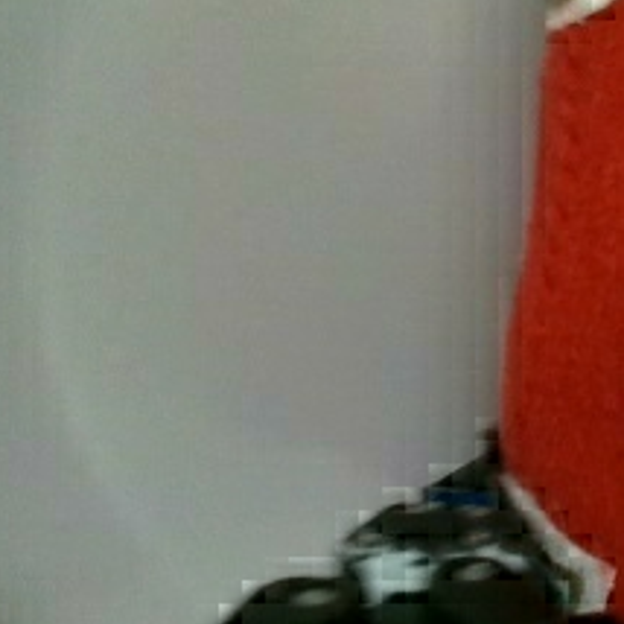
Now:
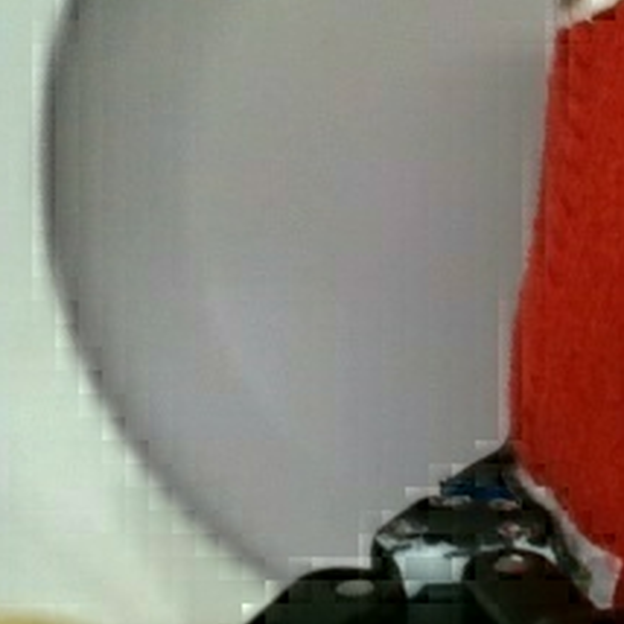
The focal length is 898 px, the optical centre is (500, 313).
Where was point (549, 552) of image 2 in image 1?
on the gripper
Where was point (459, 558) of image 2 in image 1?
moved
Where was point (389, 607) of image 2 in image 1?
on the gripper
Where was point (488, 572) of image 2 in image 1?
on the gripper
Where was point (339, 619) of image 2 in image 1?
on the gripper
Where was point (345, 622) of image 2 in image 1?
on the gripper
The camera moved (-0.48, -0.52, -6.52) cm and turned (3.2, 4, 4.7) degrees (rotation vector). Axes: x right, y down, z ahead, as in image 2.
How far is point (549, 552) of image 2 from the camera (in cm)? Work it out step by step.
Same point in image 1: it moves with the camera, so can't triangulate
Estimated depth ≈ 11.6 cm
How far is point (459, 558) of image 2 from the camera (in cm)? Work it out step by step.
Same point in image 1: it moved, so can't triangulate
Estimated depth ≈ 11.3 cm
